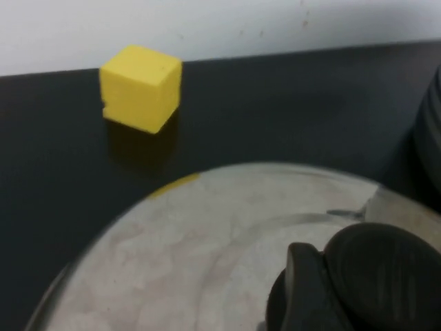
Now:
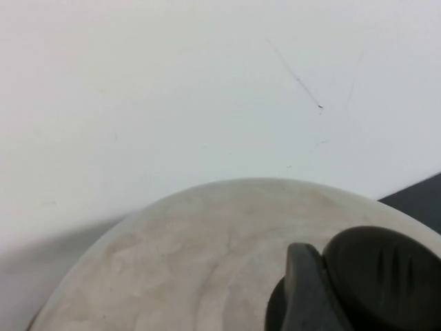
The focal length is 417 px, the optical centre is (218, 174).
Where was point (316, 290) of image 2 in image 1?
on the gripper
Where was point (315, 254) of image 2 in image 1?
on the gripper
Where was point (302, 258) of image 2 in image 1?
on the gripper
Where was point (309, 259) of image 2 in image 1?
on the gripper
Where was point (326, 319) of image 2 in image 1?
on the gripper
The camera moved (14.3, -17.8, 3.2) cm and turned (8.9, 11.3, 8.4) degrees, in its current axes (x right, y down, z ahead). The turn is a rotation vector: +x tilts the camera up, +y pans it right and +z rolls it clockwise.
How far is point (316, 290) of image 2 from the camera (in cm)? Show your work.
In image 1: it moves with the camera, so can't triangulate
Depth ≈ 8.6 cm
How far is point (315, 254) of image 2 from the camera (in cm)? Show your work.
In image 1: it moves with the camera, so can't triangulate
Depth ≈ 10.4 cm
